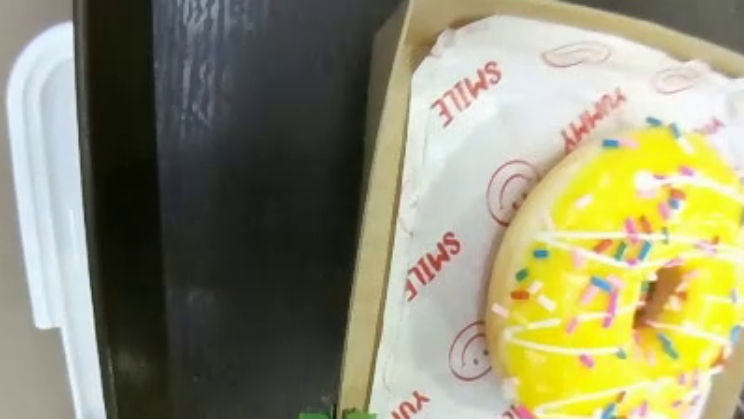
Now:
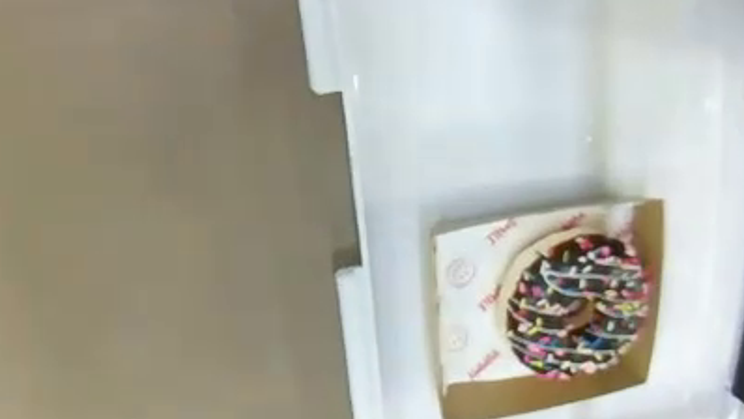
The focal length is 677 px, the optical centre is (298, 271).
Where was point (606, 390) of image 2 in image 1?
out of view
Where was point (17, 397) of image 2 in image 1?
out of view
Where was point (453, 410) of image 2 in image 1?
out of view
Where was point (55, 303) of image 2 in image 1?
out of view
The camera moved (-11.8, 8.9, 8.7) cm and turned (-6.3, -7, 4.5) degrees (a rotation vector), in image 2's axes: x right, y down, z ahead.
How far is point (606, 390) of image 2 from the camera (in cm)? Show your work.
Same point in image 1: out of view, so can't triangulate
Depth ≈ 39.8 cm
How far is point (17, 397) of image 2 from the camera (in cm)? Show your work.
Same point in image 1: out of view, so can't triangulate
Depth ≈ 42.0 cm
